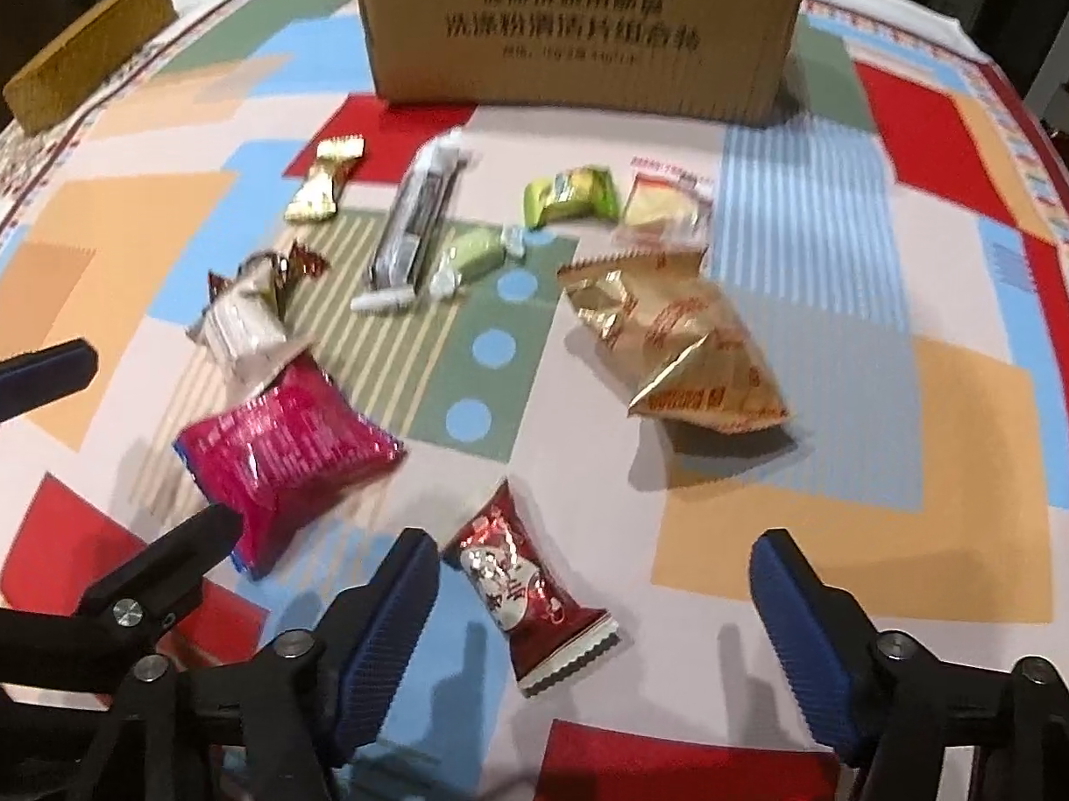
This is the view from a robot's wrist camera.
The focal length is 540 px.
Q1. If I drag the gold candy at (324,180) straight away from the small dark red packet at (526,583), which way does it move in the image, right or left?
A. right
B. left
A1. B

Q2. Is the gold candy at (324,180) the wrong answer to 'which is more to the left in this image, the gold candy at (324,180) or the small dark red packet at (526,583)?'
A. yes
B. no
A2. B

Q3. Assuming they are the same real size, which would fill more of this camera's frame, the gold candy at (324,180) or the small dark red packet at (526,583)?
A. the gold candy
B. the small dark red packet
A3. B

